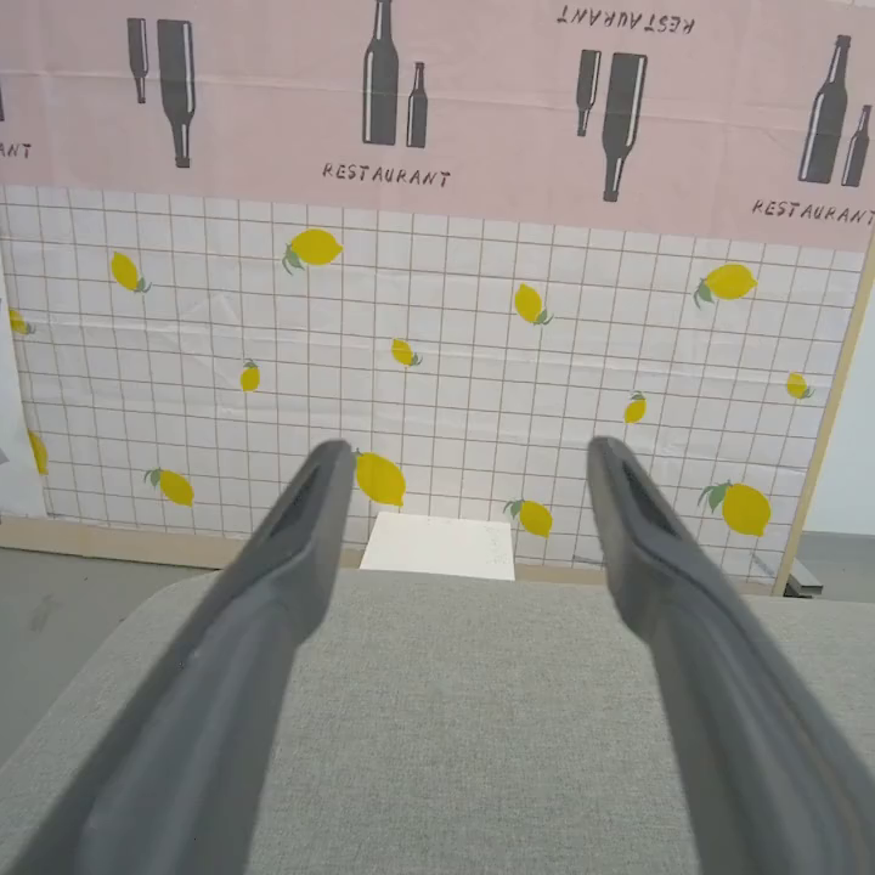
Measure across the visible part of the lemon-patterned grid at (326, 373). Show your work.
True size ≈ 126.3 cm
Edges: (17, 346), (819, 418)
Size in the image = √((819 − 17)² + (418 − 346)²) = 805 px
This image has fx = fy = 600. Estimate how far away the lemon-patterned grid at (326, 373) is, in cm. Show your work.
Depth = focal length × true size / size in the image = 600 × 126.3 / 805 = 94.1 cm
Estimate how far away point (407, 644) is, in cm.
39.7
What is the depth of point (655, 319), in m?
0.880
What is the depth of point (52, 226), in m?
0.872
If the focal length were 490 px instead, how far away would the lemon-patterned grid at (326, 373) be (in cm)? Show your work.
Depth = focal length × true size / size in the image = 490 × 126.3 / 805 = 76.9 cm
